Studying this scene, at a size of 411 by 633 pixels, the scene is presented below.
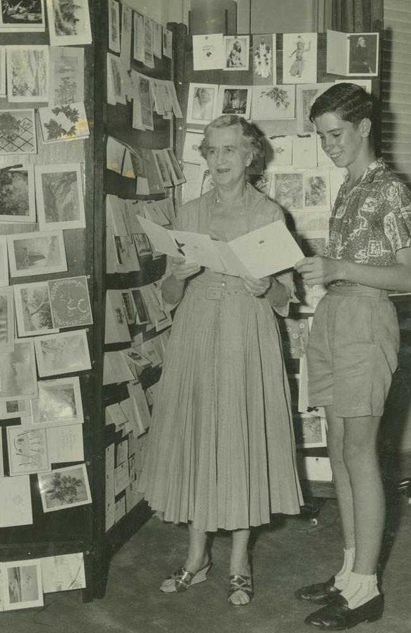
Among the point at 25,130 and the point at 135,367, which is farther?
the point at 135,367

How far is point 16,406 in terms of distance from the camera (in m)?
2.25

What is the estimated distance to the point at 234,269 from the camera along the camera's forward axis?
2.15 metres

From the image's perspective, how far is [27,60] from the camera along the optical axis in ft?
7.13

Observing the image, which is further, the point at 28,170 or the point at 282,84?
the point at 282,84

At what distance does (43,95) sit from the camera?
2193 mm

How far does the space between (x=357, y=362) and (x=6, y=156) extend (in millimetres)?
1276

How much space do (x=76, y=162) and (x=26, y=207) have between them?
219 millimetres

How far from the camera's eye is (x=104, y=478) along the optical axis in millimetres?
2463

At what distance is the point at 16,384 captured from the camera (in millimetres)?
2238

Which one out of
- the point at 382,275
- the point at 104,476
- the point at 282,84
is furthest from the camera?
the point at 282,84

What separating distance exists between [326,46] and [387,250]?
3.98 ft

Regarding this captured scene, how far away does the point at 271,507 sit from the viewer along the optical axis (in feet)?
7.91

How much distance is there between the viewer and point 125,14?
2498 millimetres

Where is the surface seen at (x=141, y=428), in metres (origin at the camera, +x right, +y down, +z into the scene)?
(-0.26, 0.45, 2.79)

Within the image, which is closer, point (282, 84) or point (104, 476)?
point (104, 476)

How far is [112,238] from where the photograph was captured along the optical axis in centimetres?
249

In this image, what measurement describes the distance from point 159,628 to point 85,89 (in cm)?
174

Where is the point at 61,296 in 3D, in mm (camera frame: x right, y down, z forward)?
(-471, -65, 2256)

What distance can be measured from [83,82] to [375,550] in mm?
1751

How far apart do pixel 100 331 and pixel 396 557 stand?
1512 mm

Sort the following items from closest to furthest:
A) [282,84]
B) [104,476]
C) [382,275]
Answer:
[382,275] → [104,476] → [282,84]

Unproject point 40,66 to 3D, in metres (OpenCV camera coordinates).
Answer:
(-0.52, -0.79, 2.18)
